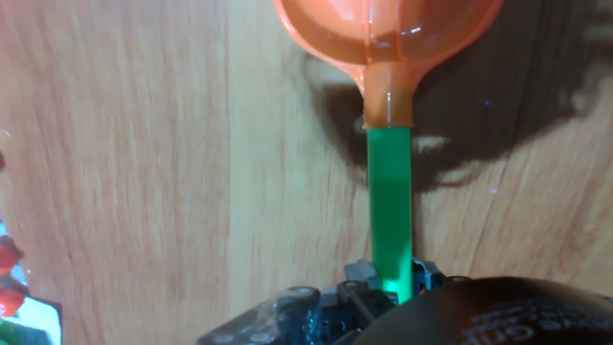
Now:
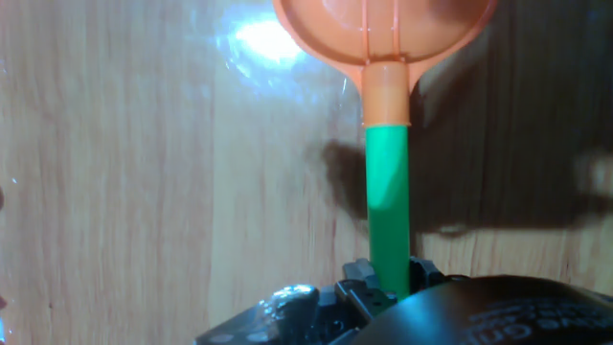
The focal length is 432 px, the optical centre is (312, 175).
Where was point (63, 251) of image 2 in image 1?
[76, 208]
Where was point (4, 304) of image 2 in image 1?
[22, 254]
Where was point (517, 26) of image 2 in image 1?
out of view
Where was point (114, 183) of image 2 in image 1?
[123, 145]
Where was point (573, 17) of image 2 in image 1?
out of view
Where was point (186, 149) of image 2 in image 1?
[199, 112]
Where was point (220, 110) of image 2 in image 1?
[236, 71]
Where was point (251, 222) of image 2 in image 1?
[270, 184]
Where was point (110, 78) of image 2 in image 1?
[107, 33]
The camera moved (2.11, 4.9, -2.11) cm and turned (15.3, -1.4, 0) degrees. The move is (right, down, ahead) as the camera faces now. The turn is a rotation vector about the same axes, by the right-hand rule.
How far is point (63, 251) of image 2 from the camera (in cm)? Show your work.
In image 1: (76, 208)
Lens distortion: small
With the camera's turn undone = (76, 208) rotated by (-15.3, 1.4, 0) degrees = (76, 328)
Shift in y = 328 - 251 = 77 px
Pixels from centre = 328 - 175 = 153 px
Depth = (focal length · move down - pixels from centre · move ahead) / shift = (432 · 4.9 - 153 · (-2.11)) / 77 = (2116.8 - (-322.83)) / 77 = 2439.63 / 77 = 31.7 cm
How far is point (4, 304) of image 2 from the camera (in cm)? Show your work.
In image 1: (22, 254)
Lens distortion: small
With the camera's turn undone = (22, 254) rotated by (-15.3, 1.4, 0) degrees = (12, 380)
Shift in y = 380 - 304 = 76 px
Pixels from centre = 380 - 175 = 205 px
Depth = (focal length · move down - pixels from centre · move ahead) / shift = (432 · 4.9 - 205 · (-2.11)) / 76 = (2116.8 - (-432.55)) / 76 = 2549.35 / 76 = 33.5 cm
